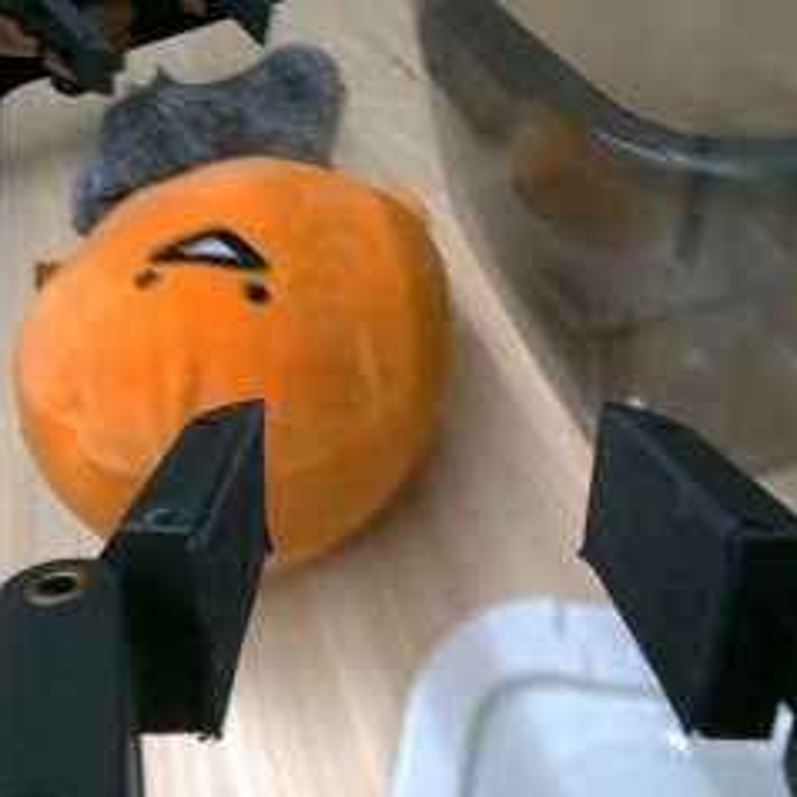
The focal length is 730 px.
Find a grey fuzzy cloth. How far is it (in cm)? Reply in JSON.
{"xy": [262, 112], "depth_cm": 36.7}
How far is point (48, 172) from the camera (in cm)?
44.7
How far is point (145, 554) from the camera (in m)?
0.07
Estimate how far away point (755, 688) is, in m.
0.07
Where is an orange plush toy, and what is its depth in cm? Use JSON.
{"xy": [252, 286], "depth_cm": 17.1}
